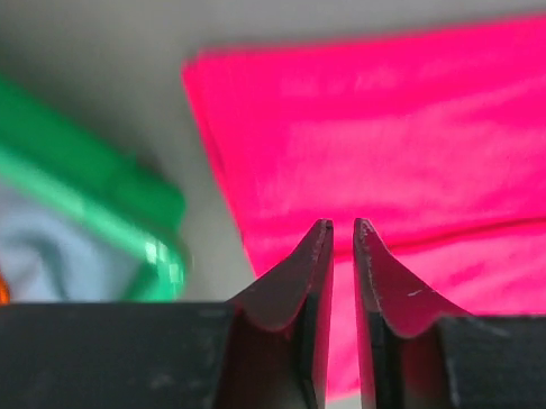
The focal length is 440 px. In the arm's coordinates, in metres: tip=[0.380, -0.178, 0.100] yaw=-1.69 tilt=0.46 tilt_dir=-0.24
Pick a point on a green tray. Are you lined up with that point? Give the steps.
Green tray: at (27, 144)
Where the gripper would land: (334, 148)
Error right in the picture ≈ -0.123 m
Error up in the picture ≈ 0.020 m
Picture right, in the arm's axes = (cos(yaw), sin(yaw)) = (cos(-1.69), sin(-1.69)) = (-0.119, -0.993)
Picture up, in the arm's axes = (-sin(yaw), cos(yaw)) = (0.993, -0.119)
Move = error right · picture right + error up · picture up = -0.123 · (-0.119, -0.993) + 0.020 · (0.993, -0.119) = (0.034, 0.120) m
New position = tip + move = (0.380, -0.178) + (0.034, 0.120) = (0.414, -0.058) m
Distance to move = √(0.034² + 0.120²) = 0.125 m
Lined up (within 0.02 m)? 0.125 ≥ 0.02, so no
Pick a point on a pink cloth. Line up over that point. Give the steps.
Pink cloth: at (515, 155)
Where the gripper would land: (334, 148)
Error right in the picture ≈ 0.093 m
Error up in the picture ≈ -0.005 m
Picture right, in the arm's axes = (cos(yaw), sin(yaw)) = (cos(-1.69), sin(-1.69)) = (-0.119, -0.993)
Picture up, in the arm's axes = (-sin(yaw), cos(yaw)) = (0.993, -0.119)
Move = error right · picture right + error up · picture up = 0.093 · (-0.119, -0.993) + (-0.005) · (0.993, -0.119) = (-0.016, -0.092) m
New position = tip + move = (0.380, -0.178) + (-0.016, -0.092) = (0.364, -0.270) m
Distance to move = √((-0.016)² + (-0.092)²) = 0.093 m
Lined up to begin with (within 0.02 m)? 0.093 ≥ 0.02, so no
